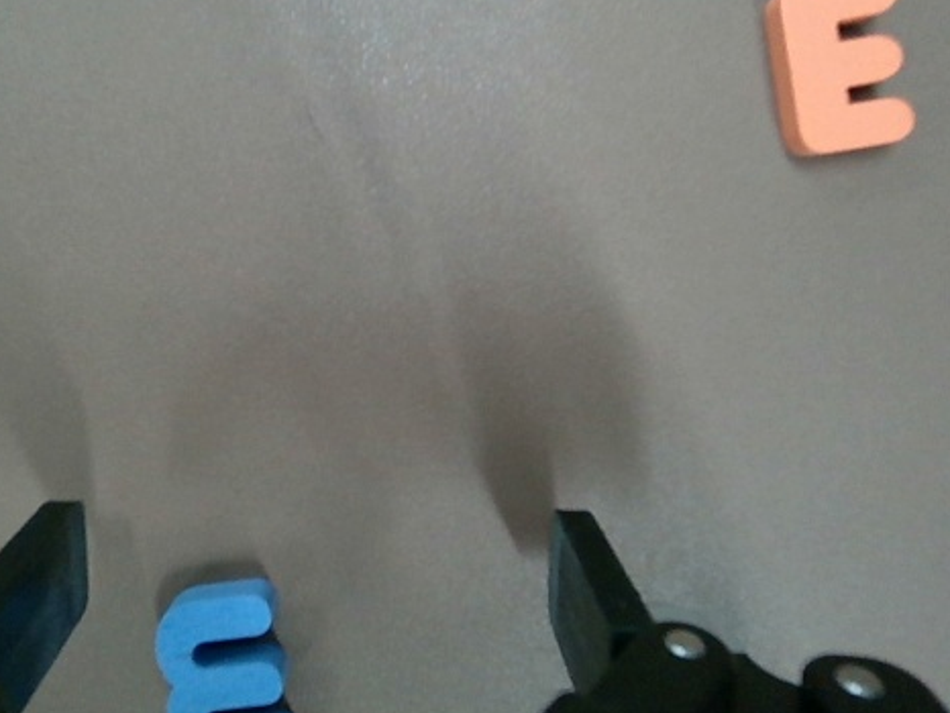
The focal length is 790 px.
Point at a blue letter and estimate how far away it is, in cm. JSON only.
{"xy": [217, 661], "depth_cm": 15.6}
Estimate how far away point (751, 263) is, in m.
0.152
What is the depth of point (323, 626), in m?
0.160
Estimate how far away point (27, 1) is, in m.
0.158
